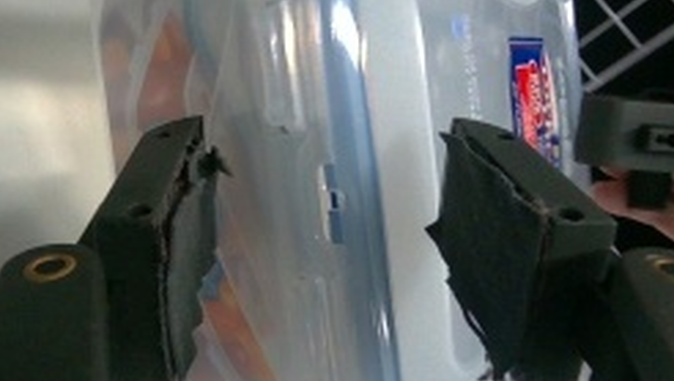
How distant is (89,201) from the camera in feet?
0.486

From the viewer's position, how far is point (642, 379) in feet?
0.210

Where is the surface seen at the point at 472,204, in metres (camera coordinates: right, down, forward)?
(0.021, 0.002, 0.095)

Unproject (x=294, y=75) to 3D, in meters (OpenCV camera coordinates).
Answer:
(-0.007, -0.018, 0.089)

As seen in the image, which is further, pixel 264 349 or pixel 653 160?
pixel 653 160

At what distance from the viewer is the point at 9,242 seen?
12.7 cm

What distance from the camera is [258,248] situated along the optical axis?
0.325 feet

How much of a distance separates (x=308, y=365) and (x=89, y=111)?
10.5 cm

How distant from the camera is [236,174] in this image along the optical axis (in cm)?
9.8

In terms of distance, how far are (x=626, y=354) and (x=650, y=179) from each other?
232 mm

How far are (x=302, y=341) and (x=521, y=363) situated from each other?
0.034m

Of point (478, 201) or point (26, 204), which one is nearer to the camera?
point (478, 201)

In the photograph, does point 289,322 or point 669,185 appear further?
point 669,185

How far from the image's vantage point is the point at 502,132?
10.1cm

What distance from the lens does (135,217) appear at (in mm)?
71

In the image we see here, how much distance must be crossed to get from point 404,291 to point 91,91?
116 mm

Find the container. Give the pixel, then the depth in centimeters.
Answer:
(335, 94), 9.0 centimeters

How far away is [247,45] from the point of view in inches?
3.62
